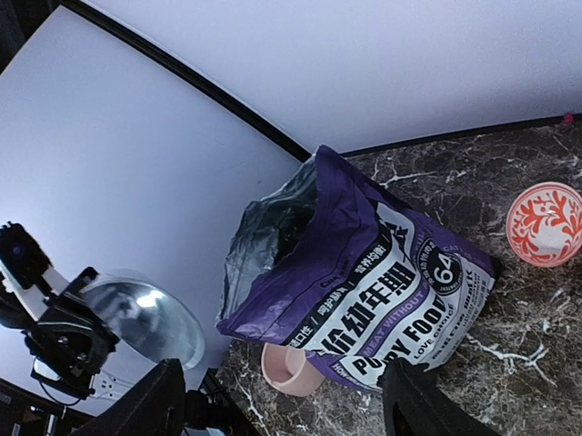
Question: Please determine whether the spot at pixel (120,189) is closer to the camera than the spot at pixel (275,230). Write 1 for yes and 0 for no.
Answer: 0

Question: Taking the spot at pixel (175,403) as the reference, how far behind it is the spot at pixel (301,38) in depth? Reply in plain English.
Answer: From the viewpoint, the spot at pixel (301,38) is farther than the spot at pixel (175,403) by approximately 45.1 cm.

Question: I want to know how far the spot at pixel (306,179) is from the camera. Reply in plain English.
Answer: The spot at pixel (306,179) appears at a camera distance of 28.5 cm.

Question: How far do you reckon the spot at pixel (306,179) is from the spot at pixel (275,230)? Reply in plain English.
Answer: The spot at pixel (306,179) and the spot at pixel (275,230) are 8.3 cm apart.

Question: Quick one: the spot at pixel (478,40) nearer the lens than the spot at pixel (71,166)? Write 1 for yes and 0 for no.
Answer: 1

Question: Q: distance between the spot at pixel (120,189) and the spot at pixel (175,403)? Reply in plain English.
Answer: The spot at pixel (120,189) and the spot at pixel (175,403) sit about 75.3 cm from each other.

